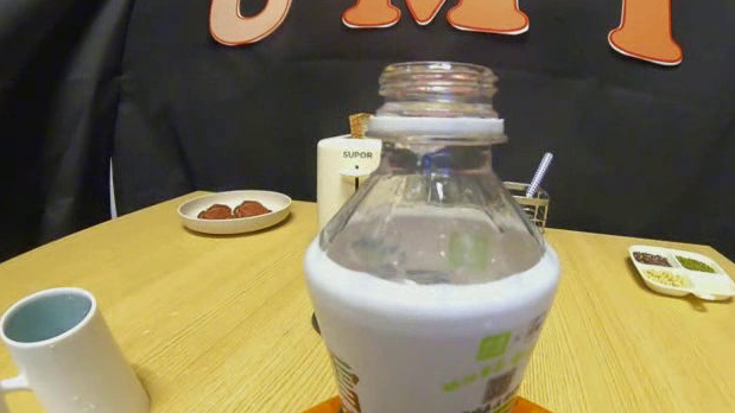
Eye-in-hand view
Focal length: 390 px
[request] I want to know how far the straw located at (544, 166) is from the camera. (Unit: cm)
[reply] The straw located at (544, 166) sits about 50.6 cm away.
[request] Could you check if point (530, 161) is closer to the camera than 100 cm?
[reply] yes
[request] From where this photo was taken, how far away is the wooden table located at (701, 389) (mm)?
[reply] It's roughly 179 mm from the lens.
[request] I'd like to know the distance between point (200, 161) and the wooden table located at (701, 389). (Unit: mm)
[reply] About 1020 mm apart.
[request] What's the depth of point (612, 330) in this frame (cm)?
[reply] Looks like 27.9 cm.
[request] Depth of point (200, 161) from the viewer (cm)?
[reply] I'd estimate 89.8 cm.
